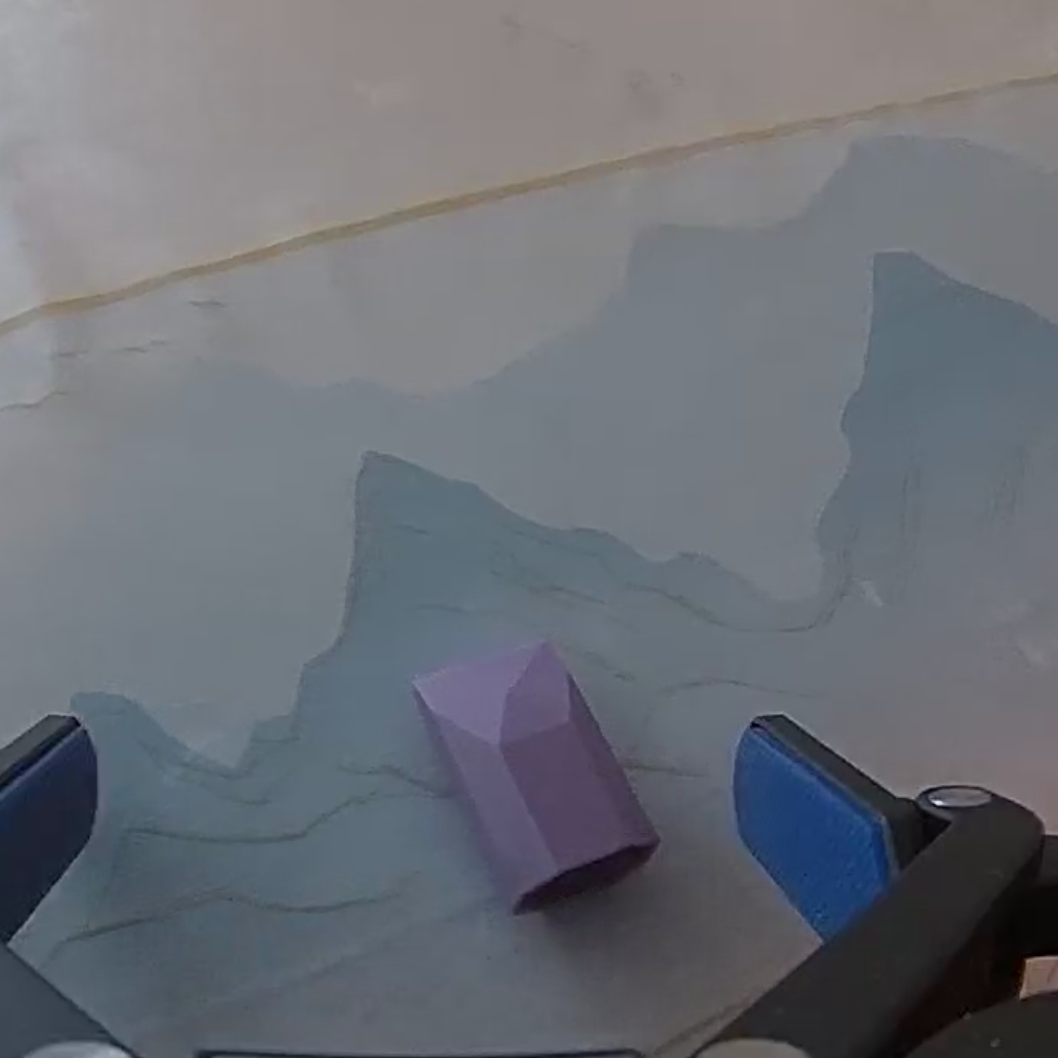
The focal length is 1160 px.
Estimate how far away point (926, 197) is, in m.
0.267
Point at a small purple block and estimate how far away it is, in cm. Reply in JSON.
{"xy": [562, 824], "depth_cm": 14.4}
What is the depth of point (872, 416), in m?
0.215
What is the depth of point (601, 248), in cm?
24.5
